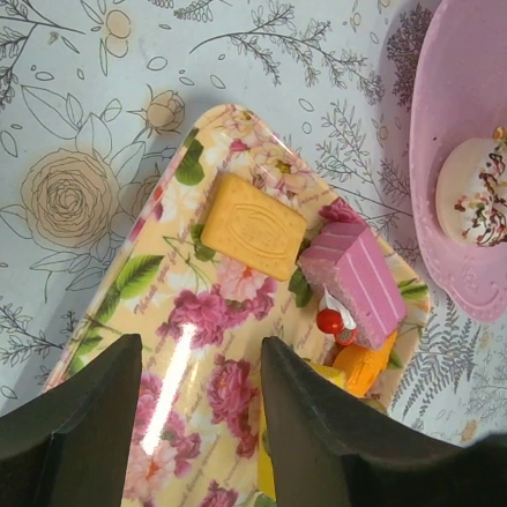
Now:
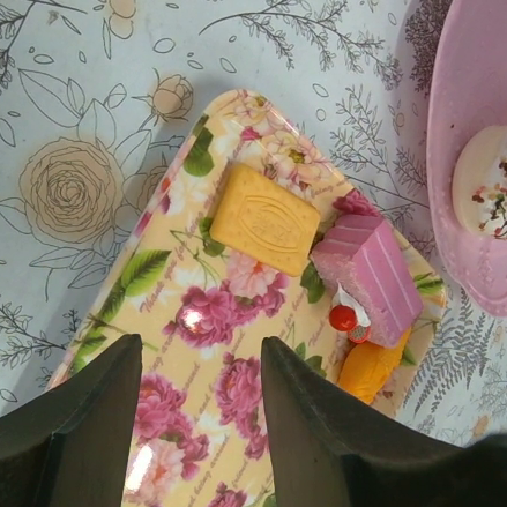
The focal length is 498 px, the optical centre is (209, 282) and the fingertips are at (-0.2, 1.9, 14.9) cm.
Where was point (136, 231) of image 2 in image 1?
[130, 237]
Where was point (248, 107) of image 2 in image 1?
[237, 121]
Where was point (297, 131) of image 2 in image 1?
[283, 143]
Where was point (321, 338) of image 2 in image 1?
[309, 341]
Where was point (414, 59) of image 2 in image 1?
[396, 75]
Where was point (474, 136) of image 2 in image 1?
[455, 148]
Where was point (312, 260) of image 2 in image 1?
[299, 265]
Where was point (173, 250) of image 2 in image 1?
[166, 254]
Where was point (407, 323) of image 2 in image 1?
[392, 327]
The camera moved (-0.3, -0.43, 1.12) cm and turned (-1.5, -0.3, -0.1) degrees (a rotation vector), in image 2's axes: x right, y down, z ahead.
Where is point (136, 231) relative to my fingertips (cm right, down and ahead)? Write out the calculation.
In image 1: (130, 237)
Lens distortion: small
Corrected for the turn = (130, 237) rotated by (1.5, 0.3, 0.1) degrees = (133, 224)
Shift in y = 224 - 231 = -7 px, too small to triangulate
Depth by eye: about 18.6 cm
Right of the camera = (x - centre x) * depth / focal length = (136 - 209) * 18.6 / 498 = -2.7 cm
Down from the camera = (y - centre y) * depth / focal length = (231 - 282) * 18.6 / 498 = -1.9 cm
From the fingertips = (right, down, depth) - fingertips = (-2.7, -1.9, 18.6) - (-0.2, 1.9, 14.9) = (-2.5, -3.8, 3.7) cm
Is that point where the fingertips would close? no
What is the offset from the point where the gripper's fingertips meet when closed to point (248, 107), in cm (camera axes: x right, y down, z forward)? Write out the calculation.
In image 1: (237, 121)
Lens distortion: small
Corrected for the turn = (237, 121) rotated by (1.5, 0.3, 0.1) degrees = (240, 106)
Shift in x = 240 - 248 = -8 px, too small to triangulate
Depth by eye: about 20.5 cm
Right of the camera = (x - centre x) * depth / focal length = (248 - 209) * 20.5 / 498 = 1.6 cm
Down from the camera = (y - centre y) * depth / focal length = (107 - 282) * 20.5 / 498 = -7.2 cm
From the fingertips = (right, down, depth) - fingertips = (1.6, -7.2, 20.5) - (-0.2, 1.9, 14.9) = (1.8, -9.1, 5.6) cm
Is that point where the fingertips would close? no
